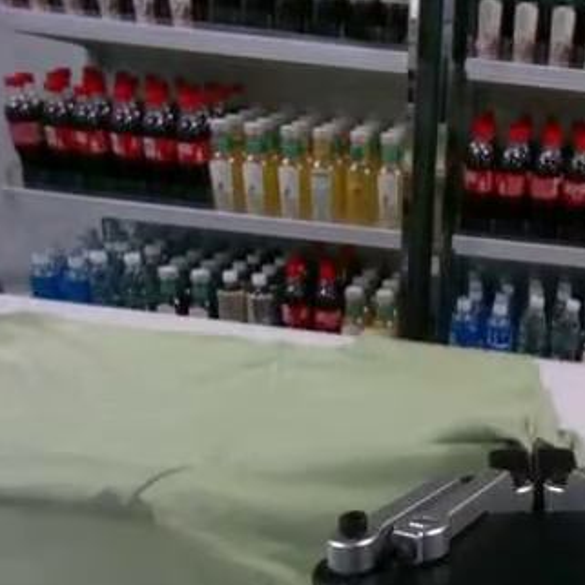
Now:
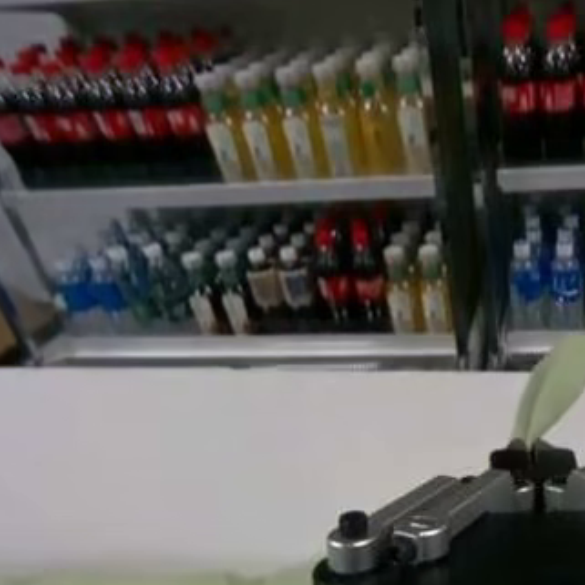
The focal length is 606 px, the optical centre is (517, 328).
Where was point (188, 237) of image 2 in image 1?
[164, 253]
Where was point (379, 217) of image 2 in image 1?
[343, 261]
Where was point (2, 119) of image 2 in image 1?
[22, 124]
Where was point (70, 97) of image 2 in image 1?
[92, 117]
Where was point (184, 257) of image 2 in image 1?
[161, 269]
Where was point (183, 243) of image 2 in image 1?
[159, 257]
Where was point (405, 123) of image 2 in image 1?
[383, 185]
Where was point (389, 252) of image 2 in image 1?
[349, 291]
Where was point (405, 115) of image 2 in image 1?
[384, 180]
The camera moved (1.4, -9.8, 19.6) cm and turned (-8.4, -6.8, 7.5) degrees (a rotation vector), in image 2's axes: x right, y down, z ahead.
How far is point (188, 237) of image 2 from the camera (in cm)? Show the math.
In image 1: (164, 253)
Lens distortion: small
Corrected for the turn = (164, 253) rotated by (8.4, 6.8, -7.5) degrees = (236, 209)
Disparity in x = 236 - 188 = 48 px
Pixels from centre = 236 - 517 = -281 px
Depth = (focal length × move right - pixels from centre × move ahead) / disparity = (606 × 1.4 - (-281) × 19.6) / 48 = (848.4 - (-5507.6)) / 48 = 6356 / 48 = 132.4 cm
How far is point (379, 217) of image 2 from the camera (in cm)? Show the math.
In image 1: (343, 261)
Lens distortion: small
Corrected for the turn = (343, 261) rotated by (8.4, 6.8, -7.5) degrees = (402, 191)
Disparity in y = 191 - 217 = -26 px
Pixels from centre = 191 - 328 = -137 px
Depth = (focal length × move down - pixels from centre × move ahead) / disparity = (606 × (-9.8) - (-137) × 19.6) / (-26) = (-5938.8 - (-2685.2)) / (-26) = -3253.6 / (-26) = 125.1 cm
